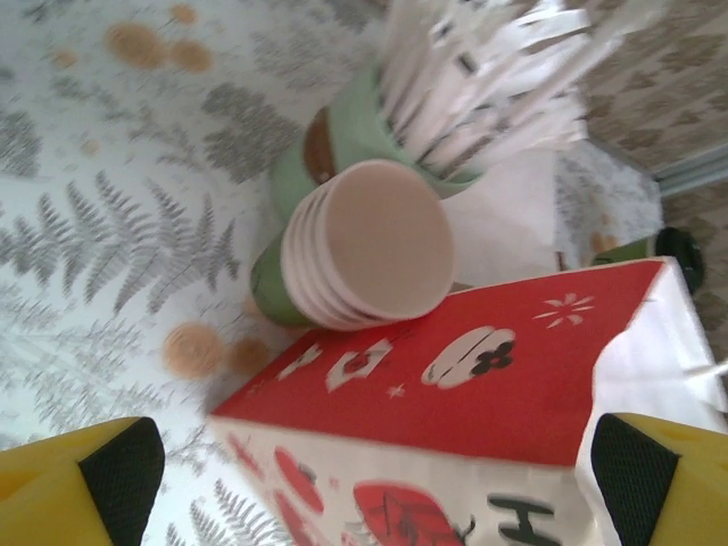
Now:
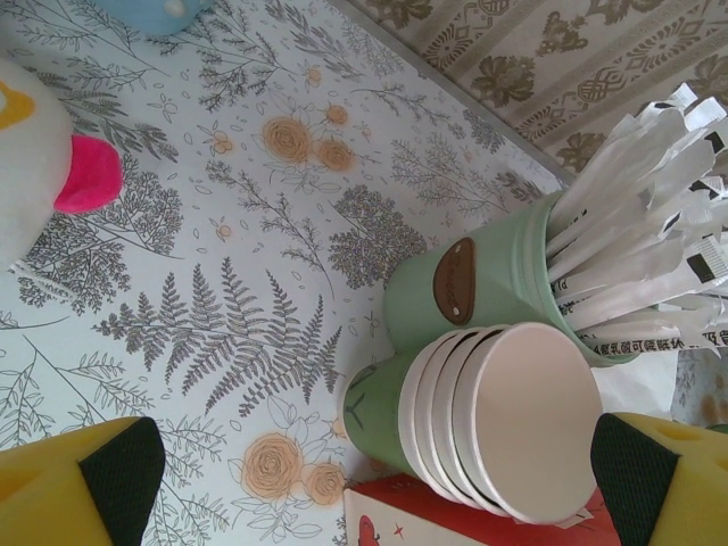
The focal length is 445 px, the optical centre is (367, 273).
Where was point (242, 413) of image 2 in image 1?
[153, 309]
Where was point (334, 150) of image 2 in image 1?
[190, 51]
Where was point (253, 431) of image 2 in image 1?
[167, 324]
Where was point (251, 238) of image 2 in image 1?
[121, 149]
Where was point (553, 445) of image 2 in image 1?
[412, 262]
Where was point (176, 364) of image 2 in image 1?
[75, 276]
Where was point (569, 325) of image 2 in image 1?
[407, 158]
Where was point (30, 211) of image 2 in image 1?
out of view
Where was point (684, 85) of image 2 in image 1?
out of view
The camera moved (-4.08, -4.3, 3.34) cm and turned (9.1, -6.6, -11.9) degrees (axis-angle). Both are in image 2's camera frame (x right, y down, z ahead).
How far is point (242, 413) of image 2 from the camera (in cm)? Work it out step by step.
In image 1: (153, 309)
Lens distortion: small
Corrected for the turn = (153, 309) rotated by (-9.1, 6.6, 11.9) degrees = (200, 339)
Shift in y = 339 - 413 = -74 px
Pixels from centre = 339 - 273 = 66 px
Depth = (focal length × move down - pixels from centre × move ahead) / shift = (445 × (-4.3) - 66 × 3.34) / (-74) = (-1913.5 - 220.44) / (-74) = -2133.94 / (-74) = 28.8 cm
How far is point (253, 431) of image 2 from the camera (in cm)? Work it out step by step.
In image 1: (167, 324)
Lens distortion: small
Corrected for the turn = (167, 324) rotated by (-9.1, 6.6, 11.9) degrees = (209, 356)
Shift in y = 356 - 431 = -75 px
Pixels from centre = 356 - 273 = 83 px
Depth = (focal length × move down - pixels from centre × move ahead) / shift = (445 × (-4.3) - 83 × 3.34) / (-75) = (-1913.5 - 277.22) / (-75) = -2190.72 / (-75) = 29.2 cm
